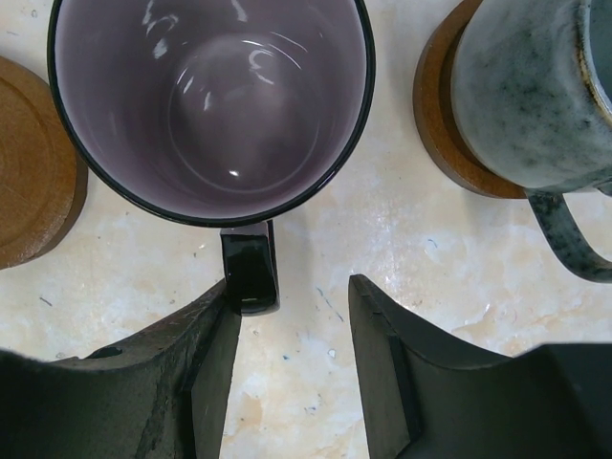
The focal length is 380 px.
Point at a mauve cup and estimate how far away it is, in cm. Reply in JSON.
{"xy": [215, 110], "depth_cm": 18.3}
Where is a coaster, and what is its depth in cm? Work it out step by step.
Position in the image: (43, 174)
Edges: (43, 81), (43, 253)
Apparent span = 253 - 81 = 172 px
Physical span ~ 8.5 cm
Distance = focal length * physical span / apparent span = 380 * 8.5 / 172 = 18.8 cm
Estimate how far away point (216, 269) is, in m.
0.20
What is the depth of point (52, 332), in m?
0.20
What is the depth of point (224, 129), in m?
0.18
